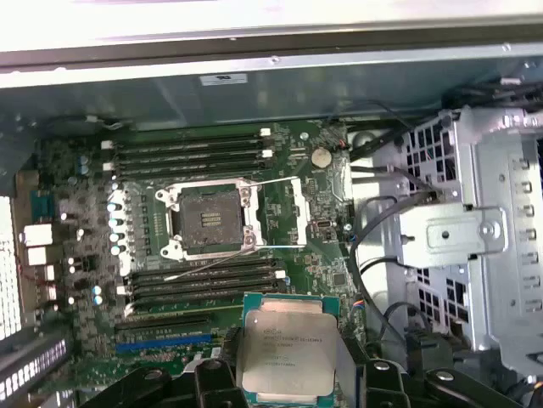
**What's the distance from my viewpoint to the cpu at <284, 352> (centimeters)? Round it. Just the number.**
15

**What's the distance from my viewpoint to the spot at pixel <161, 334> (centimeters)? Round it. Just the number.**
32

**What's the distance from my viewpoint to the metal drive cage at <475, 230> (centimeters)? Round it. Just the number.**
26

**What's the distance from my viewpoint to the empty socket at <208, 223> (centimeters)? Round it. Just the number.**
33

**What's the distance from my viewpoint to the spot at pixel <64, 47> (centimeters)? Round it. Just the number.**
18

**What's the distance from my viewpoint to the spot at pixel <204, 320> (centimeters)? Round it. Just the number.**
33

